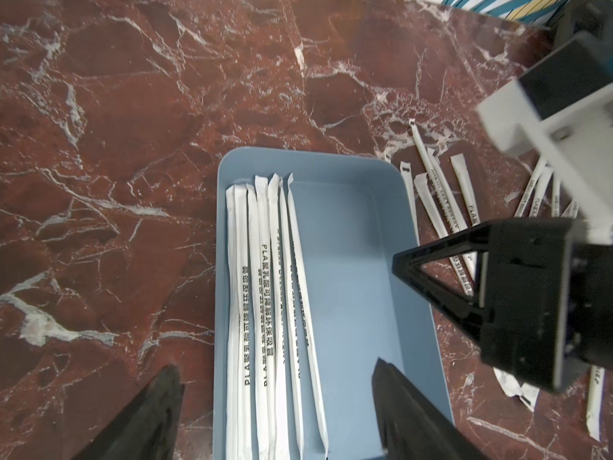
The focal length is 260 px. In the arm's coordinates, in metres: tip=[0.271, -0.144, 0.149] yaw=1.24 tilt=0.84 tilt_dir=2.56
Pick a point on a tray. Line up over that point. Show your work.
Tray: pixel (374, 320)
Where the gripper would land: (237, 348)
Error right in the image ≈ 0.131 m
Error up in the image ≈ 0.020 m
Image right, in the arm's axes = (cos(yaw), sin(yaw)) = (cos(1.24), sin(1.24)) = (0.325, 0.946)
Image up, in the arm's axes = (-sin(yaw), cos(yaw)) = (-0.946, 0.325)
Move = error right · image right + error up · image up = 0.131 · (0.325, 0.946) + 0.020 · (-0.946, 0.325) = (0.024, 0.130) m
Target = tip + move = (0.271, -0.144) + (0.024, 0.130) = (0.295, -0.014) m
Distance to move = √(0.024² + 0.130²) = 0.132 m
Lined up before moving (within 0.02 m)? 0.132 ≥ 0.02, so no
